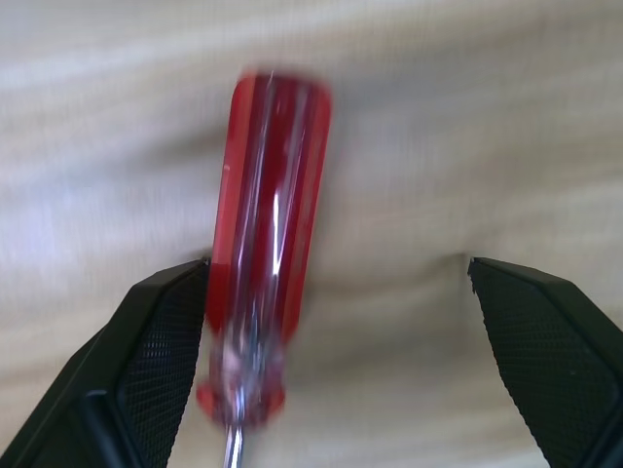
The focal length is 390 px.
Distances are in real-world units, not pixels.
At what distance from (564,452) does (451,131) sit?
0.074 m

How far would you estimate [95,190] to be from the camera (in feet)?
0.325

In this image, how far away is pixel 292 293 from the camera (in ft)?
0.314

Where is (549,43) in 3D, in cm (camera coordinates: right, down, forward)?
(6.0, -4.8, 9.6)

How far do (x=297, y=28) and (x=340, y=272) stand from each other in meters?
0.063

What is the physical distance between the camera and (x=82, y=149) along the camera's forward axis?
9.7cm

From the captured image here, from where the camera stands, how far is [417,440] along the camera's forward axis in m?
0.117

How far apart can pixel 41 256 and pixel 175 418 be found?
6.1 cm

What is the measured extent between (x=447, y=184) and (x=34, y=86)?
0.351 ft

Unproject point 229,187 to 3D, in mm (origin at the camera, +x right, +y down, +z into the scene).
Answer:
(-19, -11, 90)

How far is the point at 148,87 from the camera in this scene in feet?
0.308

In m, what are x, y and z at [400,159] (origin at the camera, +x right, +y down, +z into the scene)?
(0.023, -0.020, 0.101)

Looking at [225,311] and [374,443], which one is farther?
[374,443]

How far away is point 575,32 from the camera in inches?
3.78

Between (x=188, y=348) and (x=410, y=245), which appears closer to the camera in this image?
(x=188, y=348)

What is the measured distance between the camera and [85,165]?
97 millimetres

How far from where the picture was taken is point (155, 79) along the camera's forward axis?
0.307 feet

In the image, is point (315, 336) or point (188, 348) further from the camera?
point (315, 336)

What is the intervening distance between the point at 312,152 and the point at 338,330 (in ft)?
0.167

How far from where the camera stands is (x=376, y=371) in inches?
4.43

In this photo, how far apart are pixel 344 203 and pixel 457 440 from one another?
80 millimetres
